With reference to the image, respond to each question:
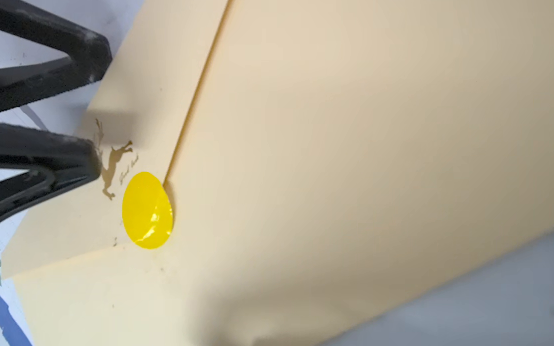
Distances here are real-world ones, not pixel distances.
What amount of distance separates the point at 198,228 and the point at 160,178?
0.022m

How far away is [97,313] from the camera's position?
0.126 metres

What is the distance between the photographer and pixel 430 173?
0.076 metres

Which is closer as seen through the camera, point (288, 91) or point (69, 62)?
point (288, 91)

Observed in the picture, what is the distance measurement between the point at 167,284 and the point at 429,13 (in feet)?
0.321

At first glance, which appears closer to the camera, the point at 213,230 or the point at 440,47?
the point at 440,47

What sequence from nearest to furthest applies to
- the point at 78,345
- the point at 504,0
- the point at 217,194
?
the point at 504,0, the point at 217,194, the point at 78,345

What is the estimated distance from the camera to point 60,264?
5.43 inches

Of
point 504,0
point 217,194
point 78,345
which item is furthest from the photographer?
point 78,345

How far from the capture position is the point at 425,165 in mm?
76

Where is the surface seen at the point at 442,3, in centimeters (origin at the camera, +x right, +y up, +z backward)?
(3.0, 3.0, -7.4)

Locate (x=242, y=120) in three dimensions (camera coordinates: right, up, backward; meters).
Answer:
(-0.011, 0.014, -0.094)

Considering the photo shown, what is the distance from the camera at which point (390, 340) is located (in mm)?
80

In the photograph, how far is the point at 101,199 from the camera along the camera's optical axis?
0.123m

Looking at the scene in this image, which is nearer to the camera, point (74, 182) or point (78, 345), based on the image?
point (74, 182)

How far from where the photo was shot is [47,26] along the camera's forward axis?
9.7 cm

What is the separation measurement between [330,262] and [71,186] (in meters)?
0.075

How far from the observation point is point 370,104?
80mm

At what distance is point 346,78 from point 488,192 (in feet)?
0.112

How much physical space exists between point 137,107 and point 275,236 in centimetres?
6.6

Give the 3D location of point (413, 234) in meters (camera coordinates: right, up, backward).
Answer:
(0.027, -0.012, -0.077)

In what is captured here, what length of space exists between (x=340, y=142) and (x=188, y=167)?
47 millimetres

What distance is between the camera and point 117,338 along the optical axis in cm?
12.1
